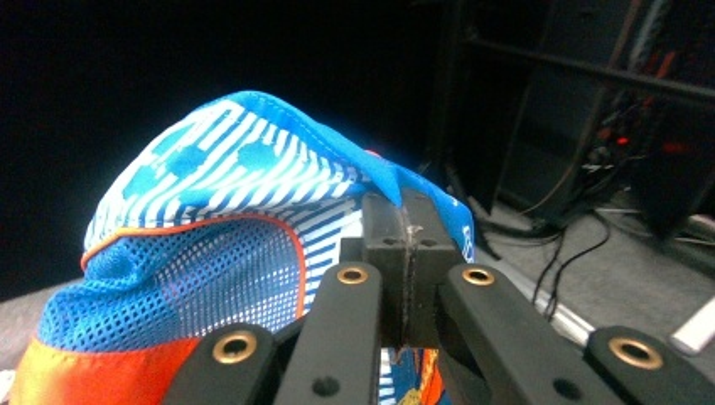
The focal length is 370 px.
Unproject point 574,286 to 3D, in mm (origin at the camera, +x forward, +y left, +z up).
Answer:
(1387, -827, -319)

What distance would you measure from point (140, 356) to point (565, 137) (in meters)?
1.413

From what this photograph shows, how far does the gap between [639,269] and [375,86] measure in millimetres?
1281

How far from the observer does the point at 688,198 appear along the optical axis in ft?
4.176

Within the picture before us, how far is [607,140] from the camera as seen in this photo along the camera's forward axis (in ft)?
5.475

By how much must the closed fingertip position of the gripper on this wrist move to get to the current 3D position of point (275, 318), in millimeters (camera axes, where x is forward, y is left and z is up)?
(29, 40, -38)

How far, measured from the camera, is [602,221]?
5.620ft

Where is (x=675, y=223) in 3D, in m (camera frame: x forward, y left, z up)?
(1.328, -1.163, -0.078)

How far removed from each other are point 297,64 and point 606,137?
1.451 metres

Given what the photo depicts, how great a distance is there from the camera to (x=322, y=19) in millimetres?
1057

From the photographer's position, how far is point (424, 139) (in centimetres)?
151.4

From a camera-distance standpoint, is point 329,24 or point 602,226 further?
point 602,226

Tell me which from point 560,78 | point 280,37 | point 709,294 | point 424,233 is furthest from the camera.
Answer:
point 709,294

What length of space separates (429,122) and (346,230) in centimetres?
140.0

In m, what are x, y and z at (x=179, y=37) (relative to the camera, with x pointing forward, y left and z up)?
(0.902, 0.439, 0.406)

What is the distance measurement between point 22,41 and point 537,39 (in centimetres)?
130.4

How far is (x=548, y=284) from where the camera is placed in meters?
1.394

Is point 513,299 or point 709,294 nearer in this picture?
point 513,299

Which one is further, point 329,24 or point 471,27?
point 471,27

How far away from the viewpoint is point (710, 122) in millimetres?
1217

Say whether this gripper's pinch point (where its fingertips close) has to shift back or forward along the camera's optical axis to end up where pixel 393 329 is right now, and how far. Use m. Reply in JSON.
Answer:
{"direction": "back", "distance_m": 0.024}

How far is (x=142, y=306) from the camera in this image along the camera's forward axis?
0.350 feet

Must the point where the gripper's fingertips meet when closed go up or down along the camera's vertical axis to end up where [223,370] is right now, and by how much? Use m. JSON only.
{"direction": "down", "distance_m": 0.019}

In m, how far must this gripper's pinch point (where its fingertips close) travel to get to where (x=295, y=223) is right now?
0.043

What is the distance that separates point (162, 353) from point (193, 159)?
0.202 feet

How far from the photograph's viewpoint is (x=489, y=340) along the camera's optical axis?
2.30 inches

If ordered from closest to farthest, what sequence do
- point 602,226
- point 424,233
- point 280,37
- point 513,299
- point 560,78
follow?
point 513,299 → point 424,233 → point 280,37 → point 560,78 → point 602,226
